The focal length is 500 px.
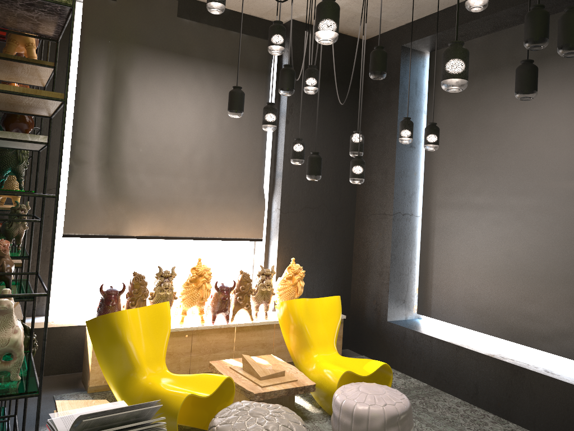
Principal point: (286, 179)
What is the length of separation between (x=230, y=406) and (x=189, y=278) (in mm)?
1560

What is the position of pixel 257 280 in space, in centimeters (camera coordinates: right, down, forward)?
(-31, 106, 520)

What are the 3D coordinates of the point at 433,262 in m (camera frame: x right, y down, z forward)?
(1.68, 0.95, 5.70)

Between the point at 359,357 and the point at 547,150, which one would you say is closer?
the point at 547,150

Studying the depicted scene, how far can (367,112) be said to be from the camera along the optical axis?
6.26 metres

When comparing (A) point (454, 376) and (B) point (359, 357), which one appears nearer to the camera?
(A) point (454, 376)

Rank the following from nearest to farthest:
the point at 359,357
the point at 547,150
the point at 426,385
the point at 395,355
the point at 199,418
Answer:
1. the point at 199,418
2. the point at 547,150
3. the point at 426,385
4. the point at 395,355
5. the point at 359,357

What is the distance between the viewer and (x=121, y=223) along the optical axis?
504cm

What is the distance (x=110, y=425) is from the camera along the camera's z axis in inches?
88.9

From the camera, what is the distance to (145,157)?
5.16 meters

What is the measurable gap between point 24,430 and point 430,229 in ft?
15.2

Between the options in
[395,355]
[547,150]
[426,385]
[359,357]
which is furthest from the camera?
[359,357]

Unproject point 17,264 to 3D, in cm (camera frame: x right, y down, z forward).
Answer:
(-162, 51, 297)

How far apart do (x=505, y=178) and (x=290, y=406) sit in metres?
3.00

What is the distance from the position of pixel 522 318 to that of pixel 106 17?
198 inches

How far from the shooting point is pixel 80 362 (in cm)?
482

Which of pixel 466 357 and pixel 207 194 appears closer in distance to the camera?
pixel 466 357

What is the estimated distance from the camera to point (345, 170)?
6227 mm

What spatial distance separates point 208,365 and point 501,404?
8.87ft

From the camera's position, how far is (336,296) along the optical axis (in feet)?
15.9

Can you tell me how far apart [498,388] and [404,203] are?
217 cm

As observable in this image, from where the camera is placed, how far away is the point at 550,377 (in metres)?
4.00

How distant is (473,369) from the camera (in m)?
4.63
